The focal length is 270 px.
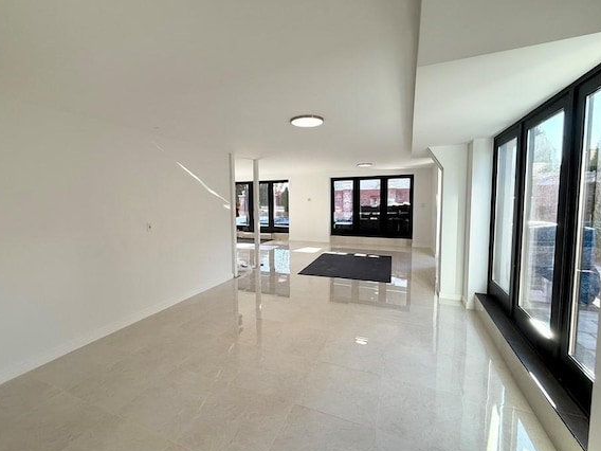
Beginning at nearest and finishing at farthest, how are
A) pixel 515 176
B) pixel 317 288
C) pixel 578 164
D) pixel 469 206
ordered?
pixel 578 164, pixel 515 176, pixel 469 206, pixel 317 288

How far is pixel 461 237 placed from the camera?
3.88 meters

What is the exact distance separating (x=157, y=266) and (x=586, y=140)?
4233 mm

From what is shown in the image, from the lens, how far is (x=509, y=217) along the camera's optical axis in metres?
3.15

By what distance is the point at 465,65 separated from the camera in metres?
1.52

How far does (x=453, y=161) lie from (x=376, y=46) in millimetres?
2827

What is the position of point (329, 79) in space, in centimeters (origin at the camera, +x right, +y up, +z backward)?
(20, 105, -197)

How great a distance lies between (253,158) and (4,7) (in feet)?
14.1

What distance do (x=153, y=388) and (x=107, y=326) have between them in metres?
1.29

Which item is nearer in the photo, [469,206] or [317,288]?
[469,206]

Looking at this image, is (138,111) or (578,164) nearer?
(578,164)

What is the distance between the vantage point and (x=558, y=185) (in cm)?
210

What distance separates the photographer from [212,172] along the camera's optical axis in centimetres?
442

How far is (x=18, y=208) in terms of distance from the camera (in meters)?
2.21

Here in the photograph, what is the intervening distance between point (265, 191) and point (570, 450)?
9.60 meters

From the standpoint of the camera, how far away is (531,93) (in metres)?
1.99

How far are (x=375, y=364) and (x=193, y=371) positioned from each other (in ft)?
5.09

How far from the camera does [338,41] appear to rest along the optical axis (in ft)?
4.91

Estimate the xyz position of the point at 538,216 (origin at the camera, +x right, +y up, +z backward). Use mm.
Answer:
(2101, 84, -2511)

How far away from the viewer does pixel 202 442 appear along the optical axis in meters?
1.64

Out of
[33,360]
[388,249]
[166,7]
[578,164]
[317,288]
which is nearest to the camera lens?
[166,7]

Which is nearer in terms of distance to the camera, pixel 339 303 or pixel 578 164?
pixel 578 164

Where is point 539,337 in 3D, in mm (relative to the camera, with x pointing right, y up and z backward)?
(1918, -897, -2306)
